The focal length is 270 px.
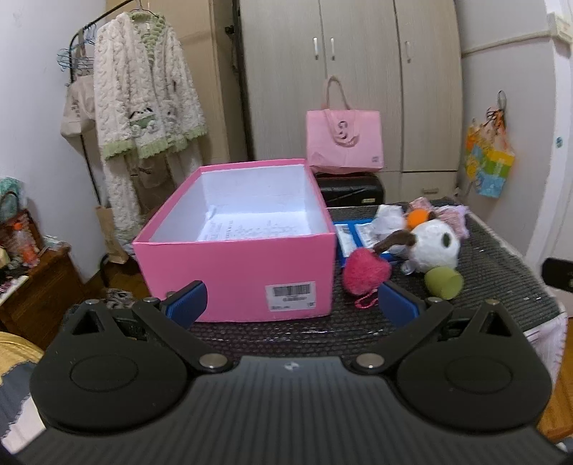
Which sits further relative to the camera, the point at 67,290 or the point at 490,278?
the point at 67,290

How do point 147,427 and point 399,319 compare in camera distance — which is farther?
point 399,319

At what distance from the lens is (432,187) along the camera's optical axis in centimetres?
123.6

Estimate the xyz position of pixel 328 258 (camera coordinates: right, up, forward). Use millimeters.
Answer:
(36, -34, 245)

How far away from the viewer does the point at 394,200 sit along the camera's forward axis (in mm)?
1279

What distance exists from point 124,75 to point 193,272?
89.8cm

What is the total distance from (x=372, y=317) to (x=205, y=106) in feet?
4.120

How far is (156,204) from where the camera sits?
1.400 metres

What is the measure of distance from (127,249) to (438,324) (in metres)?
1.402

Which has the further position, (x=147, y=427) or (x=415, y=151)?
(x=415, y=151)

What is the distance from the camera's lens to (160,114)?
936mm

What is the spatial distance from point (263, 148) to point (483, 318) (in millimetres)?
1187

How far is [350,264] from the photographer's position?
1.017 feet

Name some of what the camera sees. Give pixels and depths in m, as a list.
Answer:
- fuzzy pink heart (365, 274): 0.298 m
- fleece robe (143, 96): 0.823 m
- green cup-shaped toy (443, 282): 0.267 m
- white plush dog (433, 246): 0.293 m
- open pink box (233, 272): 0.247 m

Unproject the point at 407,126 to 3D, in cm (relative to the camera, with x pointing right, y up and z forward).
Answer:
(54.9, 44.4, 110.3)

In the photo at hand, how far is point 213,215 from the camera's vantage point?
53.3 cm

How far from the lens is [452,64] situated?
93.6 cm

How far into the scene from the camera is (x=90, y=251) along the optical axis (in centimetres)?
121.6
